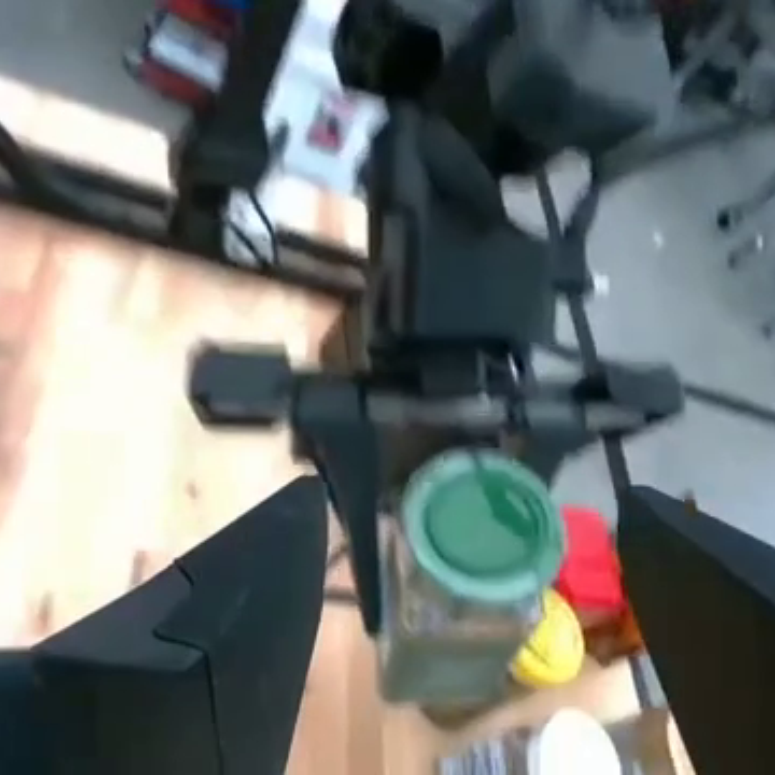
Input: If both were the same real size, which would look bigger in the photo: the green-lidded jar at (474, 537) or the yellow-lidded jar at (545, 666)?
A: the green-lidded jar B: the yellow-lidded jar
Output: A
Input: Sliding a ruler held flat across the picture from its top edge downward, which of the green-lidded jar at (474, 537) or the yellow-lidded jar at (545, 666) does the ruler reach first?
A: the green-lidded jar B: the yellow-lidded jar
Output: A
Input: When adding a border on one side to centre the yellow-lidded jar at (545, 666), which side gets the border, left or right?
A: right B: left
Output: A
